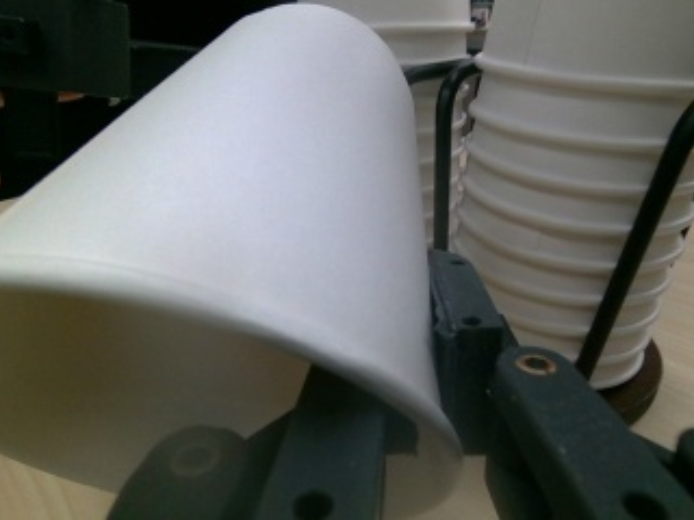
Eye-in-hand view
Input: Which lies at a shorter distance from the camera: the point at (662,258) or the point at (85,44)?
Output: the point at (85,44)
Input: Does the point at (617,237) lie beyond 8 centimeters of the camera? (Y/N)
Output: Y
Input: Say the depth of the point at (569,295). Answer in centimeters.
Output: around 16.1 centimeters
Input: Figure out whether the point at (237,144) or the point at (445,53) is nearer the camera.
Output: the point at (237,144)
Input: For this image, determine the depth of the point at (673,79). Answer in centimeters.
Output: around 12.7 centimeters
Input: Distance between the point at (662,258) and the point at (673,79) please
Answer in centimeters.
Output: around 6.2 centimeters
